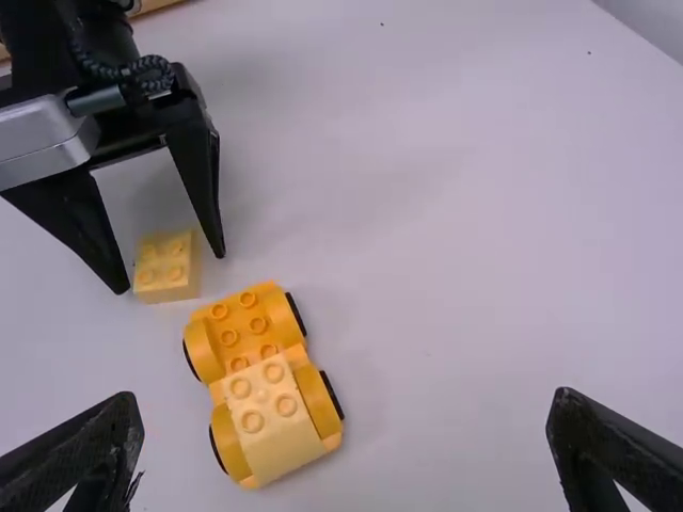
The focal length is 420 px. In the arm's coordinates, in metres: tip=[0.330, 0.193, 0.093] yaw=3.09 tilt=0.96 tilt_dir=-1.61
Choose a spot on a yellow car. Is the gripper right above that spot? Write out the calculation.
Yellow car: pixel (279, 416)
Going straight down, the gripper lands at: (352, 457)
Gap right in the picture ≈ -0.031 m
Gap up in the picture ≈ 0.013 m
Picture right, in the arm's axes = (cos(yaw), sin(yaw)) = (cos(3.09), sin(3.09)) = (-0.999, 0.052)
Picture up, in the arm's axes = (-sin(yaw), cos(yaw)) = (-0.052, -0.999)
Move = gap right × picture right + gap up × picture up = -0.031 × (-0.999, 0.052) + 0.013 × (-0.052, -0.999) = (0.030, -0.015) m
Target = tip + move = (0.330, 0.193) + (0.030, -0.015) = (0.360, 0.178) m
Length of the move = √(0.030² + (-0.015)²) = 0.034 m
Lined up (within 0.02 m)? 0.034 ≥ 0.02, so no
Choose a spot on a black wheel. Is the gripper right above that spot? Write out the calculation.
Black wheel: pixel (323, 376)
Going straight down, the gripper lands at: (352, 457)
Gap right in the picture ≈ -0.013 m
Gap up in the picture ≈ 0.035 m
Picture right, in the arm's axes = (cos(yaw), sin(yaw)) = (cos(3.09), sin(3.09)) = (-0.999, 0.052)
Picture up, in the arm's axes = (-sin(yaw), cos(yaw)) = (-0.052, -0.999)
Move = gap right × picture right + gap up × picture up = -0.013 × (-0.999, 0.052) + 0.035 × (-0.052, -0.999) = (0.011, -0.036) m
Target = tip + move = (0.330, 0.193) + (0.011, -0.036) = (0.341, 0.157) m
Length of the move = √(0.011² + (-0.036)²) = 0.038 m
Lined up (within 0.02 m)? 0.038 ≥ 0.02, so no
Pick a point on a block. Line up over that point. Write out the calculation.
Block: pixel (169, 258)
Going straight down, the gripper lands at: (352, 457)
Gap right in the picture ≈ -0.104 m
Gap up in the picture ≈ 0.104 m
Picture right, in the arm's axes = (cos(yaw), sin(yaw)) = (cos(3.09), sin(3.09)) = (-0.999, 0.052)
Picture up, in the arm's axes = (-sin(yaw), cos(yaw)) = (-0.052, -0.999)
Move = gap right × picture right + gap up × picture up = -0.104 × (-0.999, 0.052) + 0.104 × (-0.052, -0.999) = (0.098, -0.109) m
Target = tip + move = (0.330, 0.193) + (0.098, -0.109) = (0.428, 0.084) m
Length of the move = √(0.098² + (-0.109)²) = 0.147 m
Lined up before moving (within 0.02 m)? 0.147 ≥ 0.02, so no
